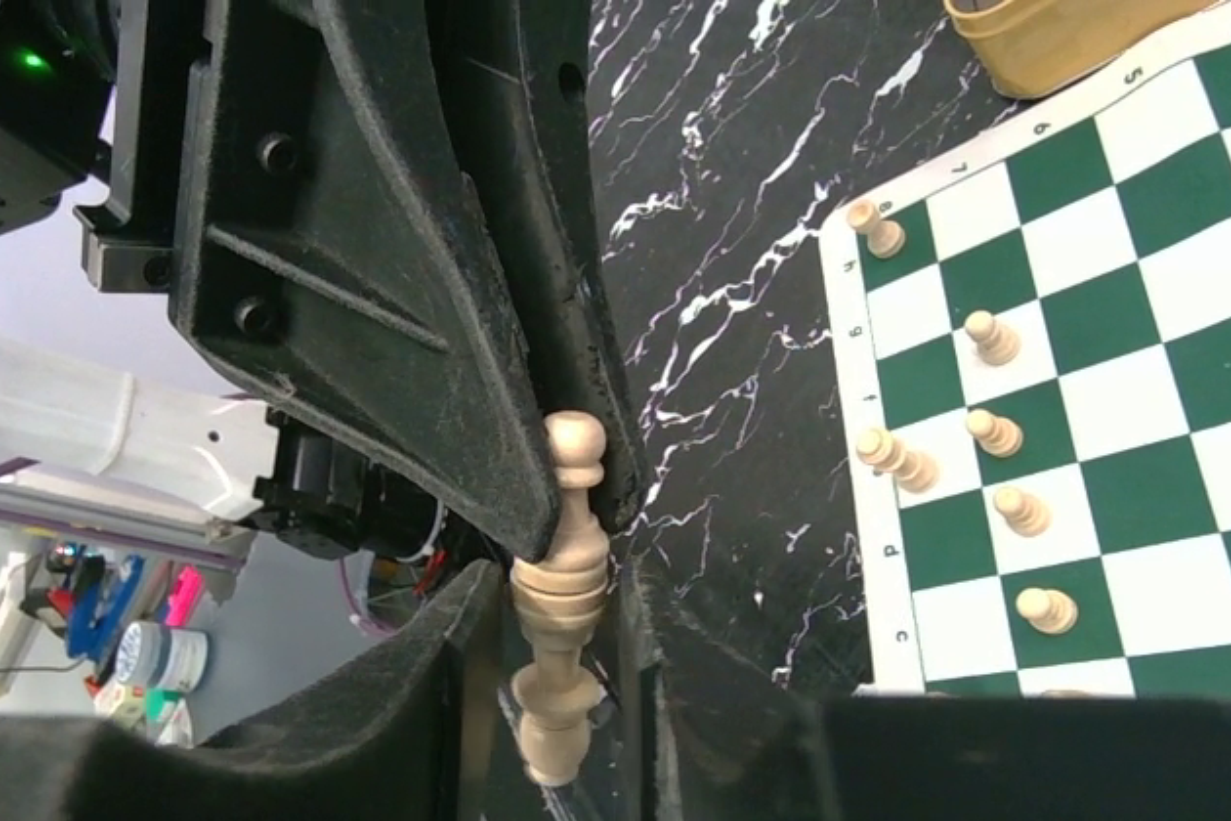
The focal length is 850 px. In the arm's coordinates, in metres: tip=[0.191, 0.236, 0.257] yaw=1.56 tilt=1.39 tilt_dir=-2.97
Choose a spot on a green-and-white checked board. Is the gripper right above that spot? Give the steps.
Green-and-white checked board: pixel (1177, 223)
Where the gripper would land: (1049, 722)
Gap right in the picture ≈ 0.089 m
Gap up in the picture ≈ 0.172 m
Picture right, in the arm's axes = (cos(yaw), sin(yaw)) = (cos(1.56), sin(1.56)) = (0.011, 1.000)
Picture up, in the arm's axes = (-sin(yaw), cos(yaw)) = (-1.000, 0.011)
Move = gap right * picture right + gap up * picture up = 0.089 * (0.011, 1.000) + 0.172 * (-1.000, 0.011) = (-0.171, 0.091) m
New position = tip + move = (0.191, 0.236) + (-0.171, 0.091) = (0.020, 0.327) m
Length of the move = sqrt((-0.171)^2 + 0.091^2) = 0.194 m
Lined up (within 0.02 m)? 0.194 >= 0.02, so no
